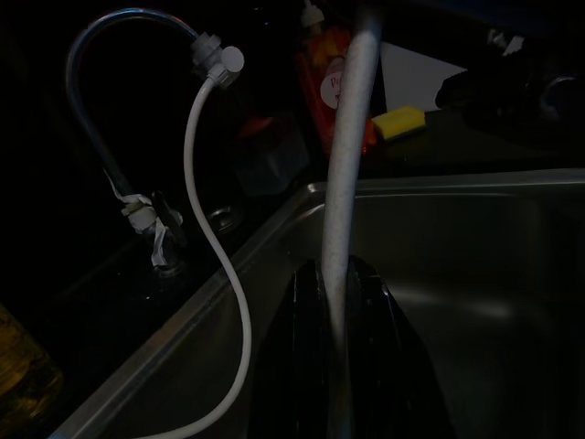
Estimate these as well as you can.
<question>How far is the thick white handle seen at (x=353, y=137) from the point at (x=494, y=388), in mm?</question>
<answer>The distance is about 468 mm.</answer>
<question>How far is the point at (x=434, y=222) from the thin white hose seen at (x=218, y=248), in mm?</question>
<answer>The distance is about 300 mm.</answer>
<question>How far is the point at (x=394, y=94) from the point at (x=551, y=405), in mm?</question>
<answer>The distance is about 557 mm.</answer>
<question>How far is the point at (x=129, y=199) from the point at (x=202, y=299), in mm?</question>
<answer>The distance is about 148 mm.</answer>
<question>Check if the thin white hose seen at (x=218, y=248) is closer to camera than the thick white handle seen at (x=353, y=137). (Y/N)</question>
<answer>N</answer>
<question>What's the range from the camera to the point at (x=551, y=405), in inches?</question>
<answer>Roughly 15.6 in.</answer>
